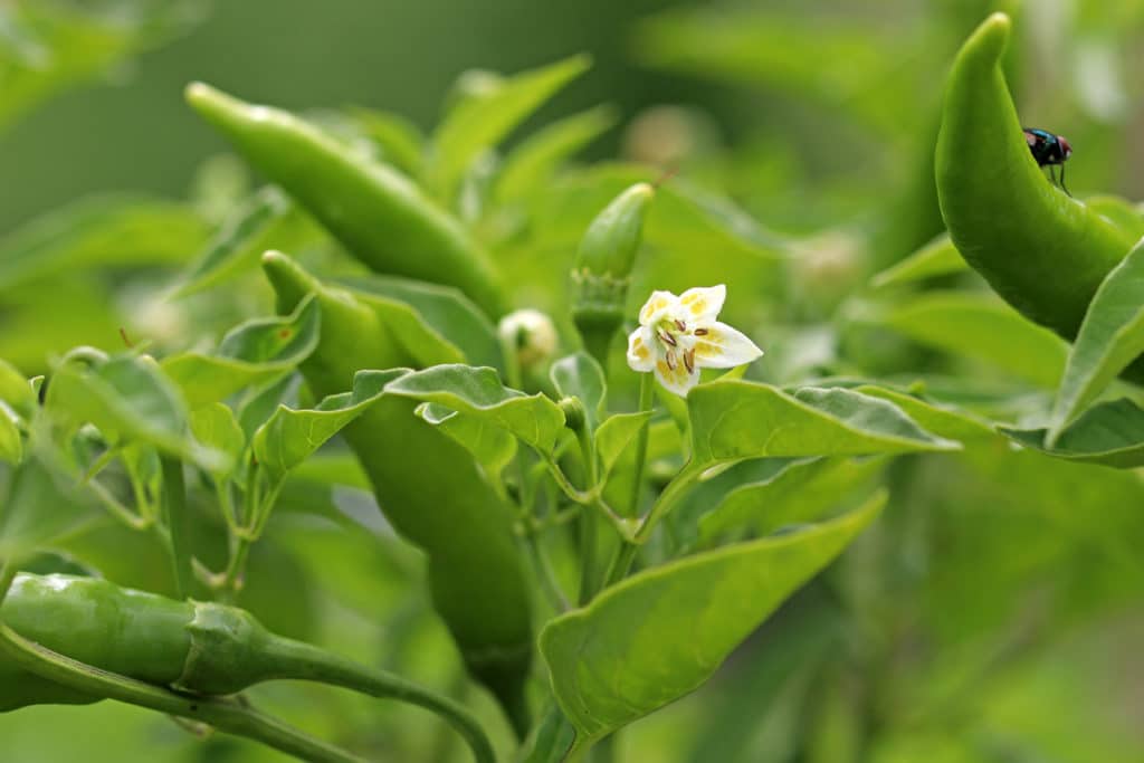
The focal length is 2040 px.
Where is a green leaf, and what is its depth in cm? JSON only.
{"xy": [677, 622], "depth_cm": 23.7}
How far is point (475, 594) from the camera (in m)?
0.288
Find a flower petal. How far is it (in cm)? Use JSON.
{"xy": [723, 346], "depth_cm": 26.2}
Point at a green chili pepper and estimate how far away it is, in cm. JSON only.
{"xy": [428, 492], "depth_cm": 28.0}
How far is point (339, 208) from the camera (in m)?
0.310
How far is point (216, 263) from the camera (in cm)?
31.6
